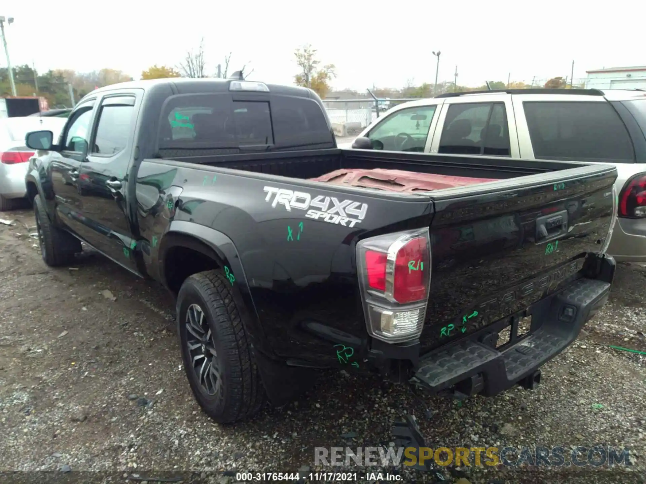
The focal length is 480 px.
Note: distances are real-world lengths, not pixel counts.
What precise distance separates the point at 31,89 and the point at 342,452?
45015mm

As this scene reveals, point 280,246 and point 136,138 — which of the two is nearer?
point 280,246

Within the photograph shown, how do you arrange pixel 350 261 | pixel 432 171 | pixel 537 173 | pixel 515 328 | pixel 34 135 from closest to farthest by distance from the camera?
1. pixel 350 261
2. pixel 515 328
3. pixel 537 173
4. pixel 432 171
5. pixel 34 135

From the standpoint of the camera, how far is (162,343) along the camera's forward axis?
365 centimetres

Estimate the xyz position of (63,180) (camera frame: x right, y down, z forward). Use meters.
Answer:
(-2.36, -0.56, 4.36)

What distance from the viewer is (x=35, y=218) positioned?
5.44 metres

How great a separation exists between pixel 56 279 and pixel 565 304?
15.6ft

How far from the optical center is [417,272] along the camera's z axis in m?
1.74

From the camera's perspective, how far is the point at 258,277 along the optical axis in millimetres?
2125

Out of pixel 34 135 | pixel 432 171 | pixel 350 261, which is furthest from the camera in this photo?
pixel 34 135

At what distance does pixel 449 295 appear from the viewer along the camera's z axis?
1.91m

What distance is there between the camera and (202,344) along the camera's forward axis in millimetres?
2697

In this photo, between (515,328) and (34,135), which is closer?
(515,328)

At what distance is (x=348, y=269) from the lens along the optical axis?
182cm

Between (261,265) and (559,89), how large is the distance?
13.7ft

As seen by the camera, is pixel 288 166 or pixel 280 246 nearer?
pixel 280 246

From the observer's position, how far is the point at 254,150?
3.74 meters

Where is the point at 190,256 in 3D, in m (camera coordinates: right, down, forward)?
(-0.81, 0.09, 2.94)

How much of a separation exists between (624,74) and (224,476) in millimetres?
52005

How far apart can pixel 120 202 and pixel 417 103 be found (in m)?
3.79

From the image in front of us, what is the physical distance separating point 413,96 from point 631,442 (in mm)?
38123

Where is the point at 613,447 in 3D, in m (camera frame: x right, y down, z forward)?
(1.53, 1.09, 2.53)

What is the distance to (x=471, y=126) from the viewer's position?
16.9 ft
